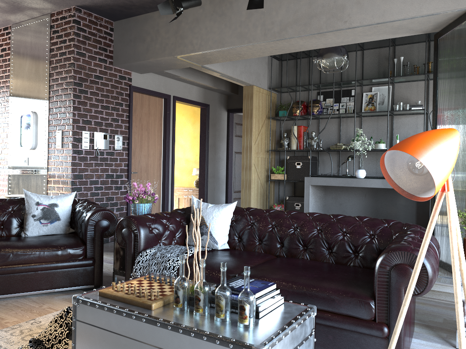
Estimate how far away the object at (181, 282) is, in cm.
216.7
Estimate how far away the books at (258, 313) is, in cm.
224.7
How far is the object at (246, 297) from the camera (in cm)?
195.6
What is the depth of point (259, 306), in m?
2.22
